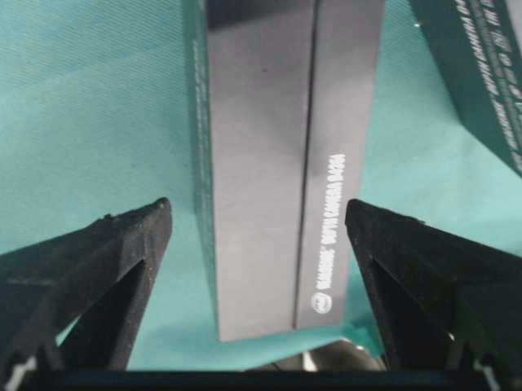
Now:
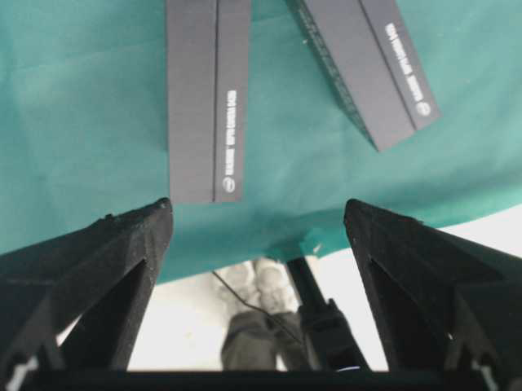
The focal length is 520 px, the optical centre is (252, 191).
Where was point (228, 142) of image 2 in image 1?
[325, 241]
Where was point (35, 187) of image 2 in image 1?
out of view
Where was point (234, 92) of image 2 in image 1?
[342, 157]
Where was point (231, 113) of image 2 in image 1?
[333, 192]
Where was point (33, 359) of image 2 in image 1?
on the gripper
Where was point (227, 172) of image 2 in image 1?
[321, 284]
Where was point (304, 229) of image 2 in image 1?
hidden
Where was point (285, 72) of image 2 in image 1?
[384, 77]
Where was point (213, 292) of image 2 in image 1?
hidden
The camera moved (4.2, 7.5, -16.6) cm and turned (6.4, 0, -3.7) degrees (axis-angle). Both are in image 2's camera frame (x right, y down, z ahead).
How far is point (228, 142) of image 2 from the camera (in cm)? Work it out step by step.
Same point in image 1: (325, 241)
Lens distortion: small
Corrected for the turn = (325, 241) rotated by (-6.4, 0, 3.7) degrees = (321, 305)
Shift in y = 305 − 142 = 163 px
Pixels from centre = 305 − 191 = 114 px
Depth = (focal length × move down − pixels from centre × move ahead) ÷ shift = (520 × 7.5 − 114 × (-16.6)) ÷ 163 = (3900 − (-1892.4)) ÷ 163 = 5792.4 ÷ 163 = 35.5 cm
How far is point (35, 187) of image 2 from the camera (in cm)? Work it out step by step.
Same point in image 1: out of view, so can't triangulate
Depth by eye ≈ 43.4 cm
